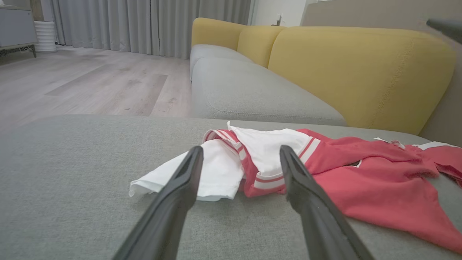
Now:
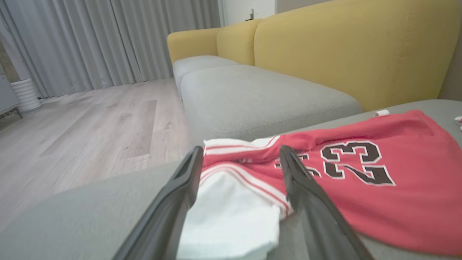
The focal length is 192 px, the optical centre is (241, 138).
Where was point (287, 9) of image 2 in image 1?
[310, 24]
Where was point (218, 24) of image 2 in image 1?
[245, 22]
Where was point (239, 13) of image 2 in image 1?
[267, 16]
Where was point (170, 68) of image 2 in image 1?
[188, 50]
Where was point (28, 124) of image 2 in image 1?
[40, 63]
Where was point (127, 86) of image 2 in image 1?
[143, 55]
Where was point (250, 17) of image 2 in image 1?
[276, 23]
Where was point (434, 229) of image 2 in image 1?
[342, 189]
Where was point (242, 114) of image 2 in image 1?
[240, 100]
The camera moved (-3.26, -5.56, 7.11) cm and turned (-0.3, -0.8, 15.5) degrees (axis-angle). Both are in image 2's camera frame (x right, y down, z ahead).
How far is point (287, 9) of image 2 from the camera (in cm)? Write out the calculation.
In image 1: (310, 24)
Lens distortion: small
Corrected for the turn = (310, 24) rotated by (0.3, 0.8, -15.5) degrees = (280, 7)
Shift in x = 280 - 287 = -7 px, too small to triangulate
Depth by eye: about 150.8 cm
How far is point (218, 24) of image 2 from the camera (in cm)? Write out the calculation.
In image 1: (245, 22)
Lens distortion: small
Corrected for the turn = (245, 22) rotated by (0.3, 0.8, -15.5) degrees = (216, 24)
Shift in x = 216 - 218 = -2 px, too small to triangulate
Depth by eye: about 326.4 cm
